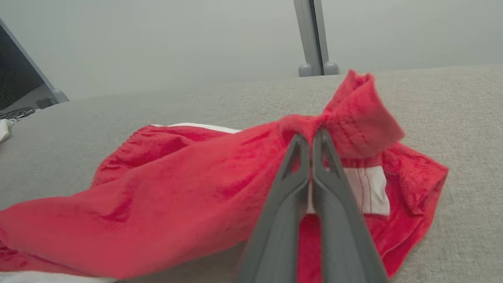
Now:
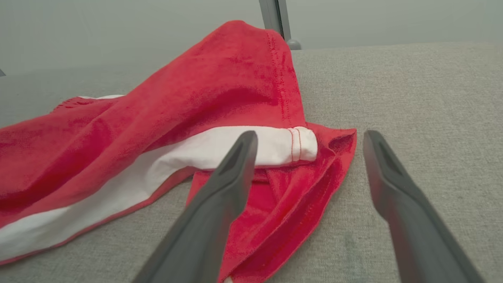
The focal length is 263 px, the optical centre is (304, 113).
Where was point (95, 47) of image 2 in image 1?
[147, 72]
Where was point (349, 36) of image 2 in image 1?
[386, 56]
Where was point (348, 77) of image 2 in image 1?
[398, 103]
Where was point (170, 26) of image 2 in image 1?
[215, 52]
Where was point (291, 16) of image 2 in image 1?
[329, 40]
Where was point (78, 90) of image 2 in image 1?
[144, 116]
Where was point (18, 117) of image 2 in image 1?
[93, 141]
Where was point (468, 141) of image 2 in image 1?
out of view
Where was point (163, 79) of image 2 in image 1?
moved
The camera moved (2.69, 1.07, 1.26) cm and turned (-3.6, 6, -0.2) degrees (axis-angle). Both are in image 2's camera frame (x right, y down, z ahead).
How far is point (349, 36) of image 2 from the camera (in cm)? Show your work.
Same point in image 1: (386, 56)
Lens distortion: small
With the camera's turn undone = (386, 56) rotated by (3.6, -6, 0.2) degrees = (358, 40)
Shift in x = 358 - 349 = 9 px, too small to triangulate
Depth ~ 67.4 cm
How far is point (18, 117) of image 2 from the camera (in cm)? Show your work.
Same point in image 1: (93, 141)
Lens distortion: too large to triangulate
Depth ~ 30.1 cm
